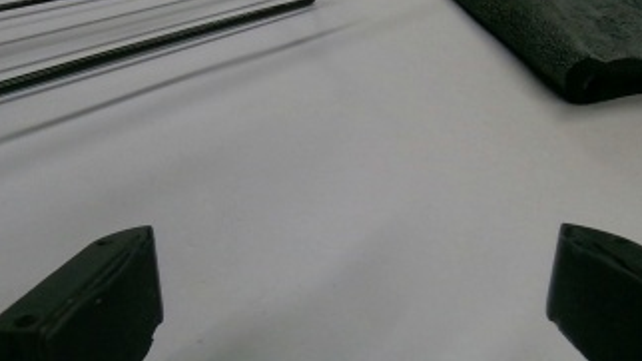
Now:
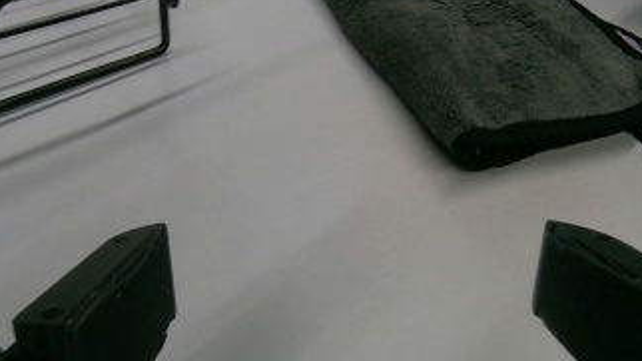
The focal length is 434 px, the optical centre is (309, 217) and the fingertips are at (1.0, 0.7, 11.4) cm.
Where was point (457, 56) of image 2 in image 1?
[561, 11]
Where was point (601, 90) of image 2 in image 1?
out of view
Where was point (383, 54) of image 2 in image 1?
[497, 9]
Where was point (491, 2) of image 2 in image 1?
out of view
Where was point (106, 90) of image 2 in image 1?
[271, 27]
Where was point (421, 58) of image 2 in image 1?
[534, 8]
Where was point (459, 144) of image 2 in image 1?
[574, 72]
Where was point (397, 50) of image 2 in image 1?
[510, 4]
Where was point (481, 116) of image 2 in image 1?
[590, 52]
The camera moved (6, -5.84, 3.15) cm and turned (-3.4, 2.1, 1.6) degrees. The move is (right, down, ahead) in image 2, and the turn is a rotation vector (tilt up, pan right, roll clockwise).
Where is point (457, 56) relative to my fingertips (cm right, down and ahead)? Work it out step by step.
Same point in image 1: (561, 11)
Lens distortion: small
Corrected for the turn = (561, 11) rotated by (3.4, -2.1, -1.6) degrees = (541, -24)
Parallax in x = 541 - 457 = 84 px
Pixels from centre = 541 - 309 = 232 px
Depth = (focal length × move right - pixels from centre × move ahead) / parallax = (434 × 6 - 232 × 3.15) / 84 = (2604 - 730.8) / 84 = 1873.2 / 84 = 22.3 cm
Right of the camera = (x - centre x) × depth / focal length = (457 - 309) × 22.3 / 434 = 7.6 cm
Down from the camera = (y - centre y) × depth / focal length = (56 - 217) × 22.3 / 434 = -8.3 cm
Offset = (right, down, depth) - fingertips = (7.6, -8.3, 22.3) - (1.0, 0.7, 11.4) = (6.6, -9.0, 10.9) cm
If I closed now, would that point be between the fingertips? no
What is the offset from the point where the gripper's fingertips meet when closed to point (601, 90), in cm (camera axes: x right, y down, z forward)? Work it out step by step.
Same point in image 1: out of view, so can't triangulate
Estimated depth ≈ 22.2 cm
Right of the camera ≈ 15.1 cm
Down from the camera ≈ -6.6 cm
Offset = (right, down, depth) - fingertips = (15.1, -6.6, 22.2) - (1.0, 0.7, 11.4) = (14.1, -7.3, 10.8) cm
If I closed now, would that point be between the fingertips? no
